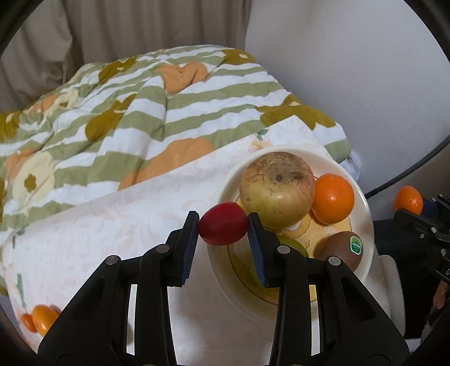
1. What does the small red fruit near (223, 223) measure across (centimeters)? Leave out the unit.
3.3
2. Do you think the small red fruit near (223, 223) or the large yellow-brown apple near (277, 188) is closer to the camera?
small red fruit
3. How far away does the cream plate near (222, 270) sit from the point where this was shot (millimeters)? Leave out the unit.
126
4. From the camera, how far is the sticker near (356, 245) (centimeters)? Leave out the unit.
12.3
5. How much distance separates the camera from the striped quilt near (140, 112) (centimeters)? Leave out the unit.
43.2
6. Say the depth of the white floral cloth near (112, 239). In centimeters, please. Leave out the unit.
15.4
